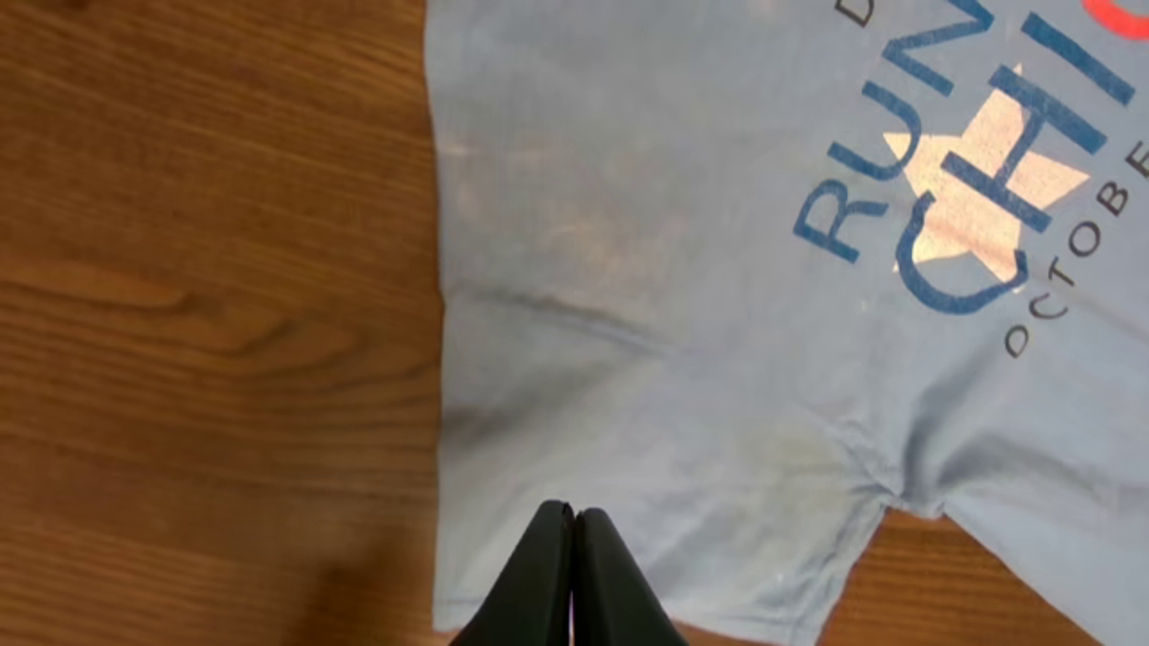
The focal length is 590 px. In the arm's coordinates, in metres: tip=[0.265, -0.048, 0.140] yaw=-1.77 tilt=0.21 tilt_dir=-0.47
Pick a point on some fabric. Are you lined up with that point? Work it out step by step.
Fabric: at (796, 203)
Spot straight below the gripper: (554, 316)
Error right in the image ≈ 0.097 m
Error up in the image ≈ 0.046 m
Image right, in the arm's axes = (cos(yaw), sin(yaw)) = (cos(-1.77), sin(-1.77)) = (-0.198, -0.980)
Image up, in the arm's axes = (-sin(yaw), cos(yaw)) = (0.980, -0.198)
Move = error right × image right + error up × image up = 0.097 × (-0.198, -0.980) + 0.046 × (0.980, -0.198) = (0.026, -0.104) m
Goal = tip + move = (0.265, -0.048) + (0.026, -0.104) = (0.291, -0.152) m
Length of the move = √(0.026² + (-0.104)²) = 0.107 m
Lined up (within 0.02 m)? 0.107 ≥ 0.02, so no
